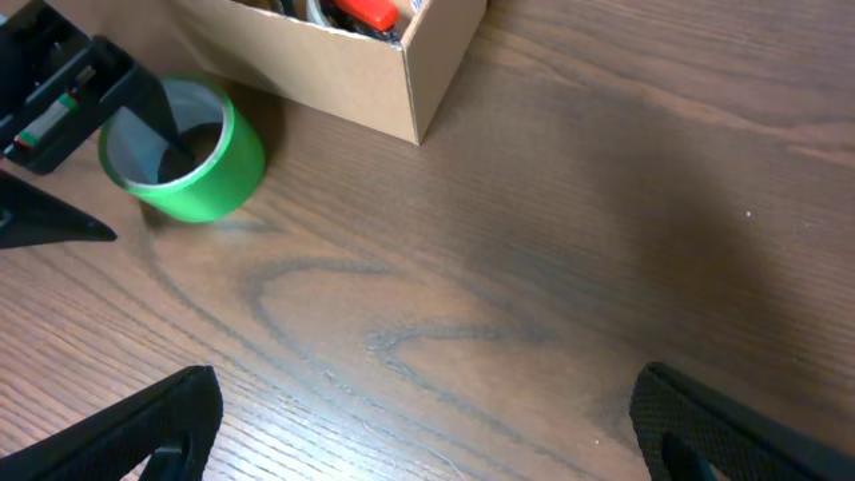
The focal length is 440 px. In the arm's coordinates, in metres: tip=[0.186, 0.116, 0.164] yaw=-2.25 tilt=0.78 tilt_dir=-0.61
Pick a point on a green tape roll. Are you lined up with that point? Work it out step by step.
Green tape roll: pixel (211, 191)
Where the gripper would land if lowered vertically: (443, 396)
Error right in the picture ≈ -0.148 m
Error up in the picture ≈ 0.122 m
Picture right, in the arm's axes = (cos(yaw), sin(yaw)) = (cos(-2.25), sin(-2.25)) = (-0.628, -0.778)
Picture up, in the arm's axes = (-sin(yaw), cos(yaw)) = (0.778, -0.628)
Move = error right × picture right + error up × picture up = -0.148 × (-0.628, -0.778) + 0.122 × (0.778, -0.628) = (0.188, 0.039) m
Goal = tip + move = (0.186, 0.116) + (0.188, 0.039) = (0.374, 0.155) m
Length of the move = √(0.188² + 0.039²) = 0.192 m
Lined up (within 0.02 m)? 0.192 ≥ 0.02, so no
